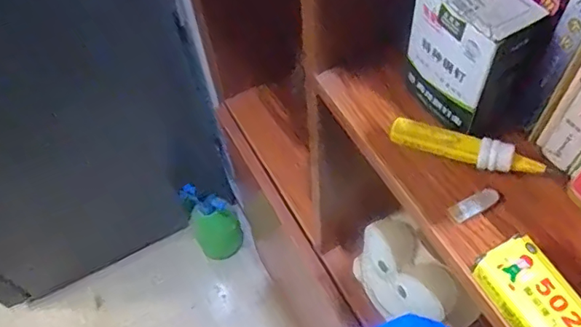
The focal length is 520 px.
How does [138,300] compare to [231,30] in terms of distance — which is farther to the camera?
[138,300]

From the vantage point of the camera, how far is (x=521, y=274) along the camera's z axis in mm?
302

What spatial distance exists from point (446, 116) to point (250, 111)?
2.215 ft

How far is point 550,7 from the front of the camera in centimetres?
30.8

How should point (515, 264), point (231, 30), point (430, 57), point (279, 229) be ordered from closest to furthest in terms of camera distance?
point (515, 264) < point (430, 57) < point (231, 30) < point (279, 229)

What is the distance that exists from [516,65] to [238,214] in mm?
1221

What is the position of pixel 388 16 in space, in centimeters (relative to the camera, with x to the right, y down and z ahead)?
(7.7, -11.6, 40.9)

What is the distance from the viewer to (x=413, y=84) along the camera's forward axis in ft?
1.31

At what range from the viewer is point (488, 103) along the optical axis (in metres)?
0.35

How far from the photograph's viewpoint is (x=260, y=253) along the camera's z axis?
1518 millimetres

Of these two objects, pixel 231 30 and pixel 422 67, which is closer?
pixel 422 67

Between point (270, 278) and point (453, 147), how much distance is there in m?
1.22

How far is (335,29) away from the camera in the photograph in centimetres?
40.0

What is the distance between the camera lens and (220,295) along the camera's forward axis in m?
1.53

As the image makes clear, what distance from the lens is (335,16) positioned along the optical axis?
1.279 ft

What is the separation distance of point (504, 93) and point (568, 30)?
64 mm

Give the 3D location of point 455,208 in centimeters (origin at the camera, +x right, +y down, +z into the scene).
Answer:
(11.2, 3.1, 34.9)

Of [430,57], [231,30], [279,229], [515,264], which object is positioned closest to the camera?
[515,264]

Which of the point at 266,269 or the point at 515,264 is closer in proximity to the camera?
the point at 515,264

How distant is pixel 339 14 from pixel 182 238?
4.046 feet

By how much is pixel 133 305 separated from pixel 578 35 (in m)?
1.45

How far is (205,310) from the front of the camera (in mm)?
1529

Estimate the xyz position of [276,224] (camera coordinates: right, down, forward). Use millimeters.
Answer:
(-40, 174, 1498)
